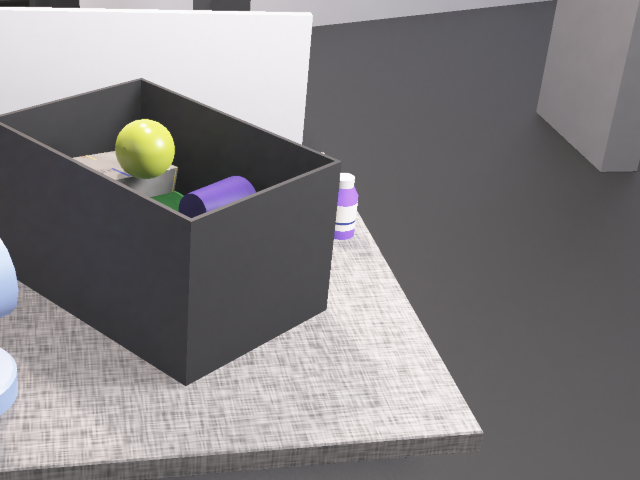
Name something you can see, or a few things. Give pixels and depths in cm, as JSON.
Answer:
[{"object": "bottle", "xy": [346, 208], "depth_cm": 161.6}]

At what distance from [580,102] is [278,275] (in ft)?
8.716

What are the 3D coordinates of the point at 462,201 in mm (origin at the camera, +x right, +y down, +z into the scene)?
(444, -120, 3342)

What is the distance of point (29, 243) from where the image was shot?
1.407 metres

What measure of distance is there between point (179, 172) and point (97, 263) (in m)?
0.284

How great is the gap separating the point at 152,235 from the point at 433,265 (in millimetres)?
1804

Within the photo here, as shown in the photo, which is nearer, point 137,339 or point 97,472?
point 97,472

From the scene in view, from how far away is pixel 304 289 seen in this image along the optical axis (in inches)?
54.97

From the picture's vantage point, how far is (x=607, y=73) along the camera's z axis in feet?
11.711

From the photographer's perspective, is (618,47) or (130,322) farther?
(618,47)

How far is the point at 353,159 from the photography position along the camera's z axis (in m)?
3.560

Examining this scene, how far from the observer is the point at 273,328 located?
1.374 meters

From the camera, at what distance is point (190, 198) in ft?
4.503

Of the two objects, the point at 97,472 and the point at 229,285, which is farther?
the point at 229,285

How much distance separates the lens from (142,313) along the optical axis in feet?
4.224

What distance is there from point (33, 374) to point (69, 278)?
149 mm

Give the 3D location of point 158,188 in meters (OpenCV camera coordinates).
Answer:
(-0.223, -0.071, 1.481)

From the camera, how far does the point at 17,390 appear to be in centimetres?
122.9
